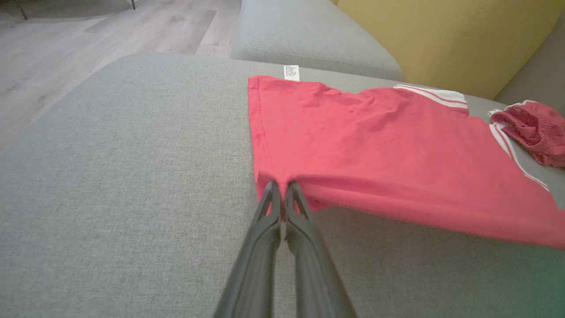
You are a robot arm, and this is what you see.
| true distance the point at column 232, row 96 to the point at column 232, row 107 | 0.03 m |
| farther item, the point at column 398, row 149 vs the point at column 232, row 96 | The point at column 232, row 96 |
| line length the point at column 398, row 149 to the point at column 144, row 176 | 0.30 m |
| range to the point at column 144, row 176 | 0.22 m |
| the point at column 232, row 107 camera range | 0.31 m |
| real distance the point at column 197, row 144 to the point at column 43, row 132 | 0.19 m |
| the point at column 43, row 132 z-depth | 0.25 m |
